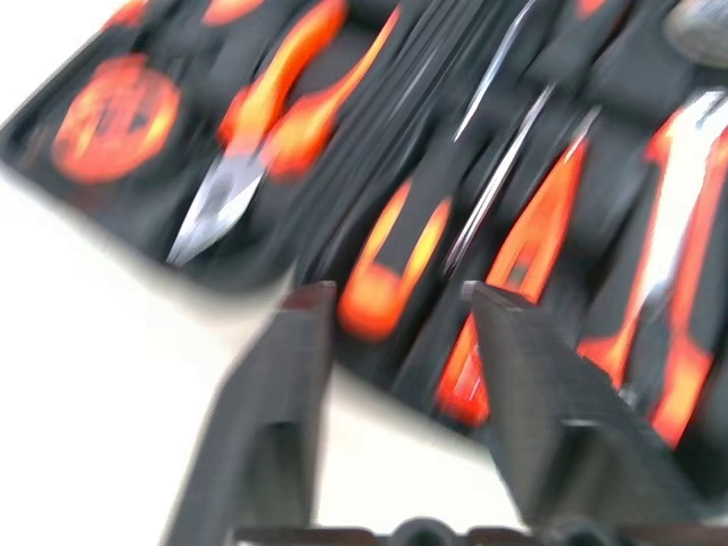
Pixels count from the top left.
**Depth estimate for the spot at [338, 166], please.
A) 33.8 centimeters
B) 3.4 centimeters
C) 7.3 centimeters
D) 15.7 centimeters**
D

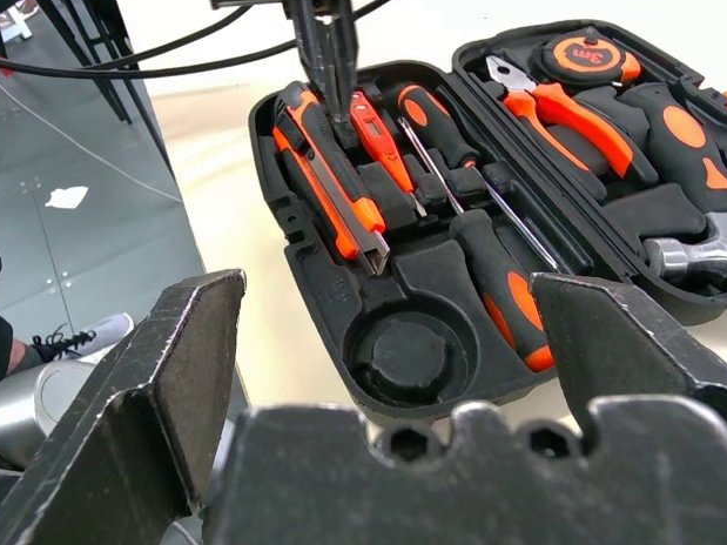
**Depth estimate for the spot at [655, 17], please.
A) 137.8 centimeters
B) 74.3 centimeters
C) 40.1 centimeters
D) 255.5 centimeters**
C

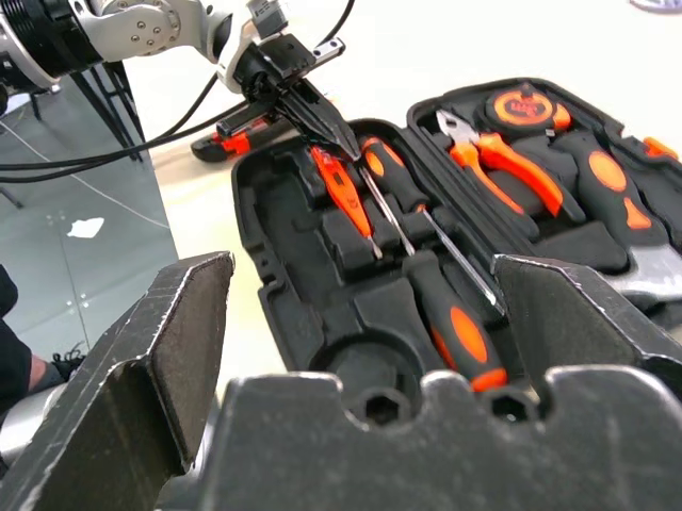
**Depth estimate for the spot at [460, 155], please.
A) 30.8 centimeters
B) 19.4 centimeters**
A

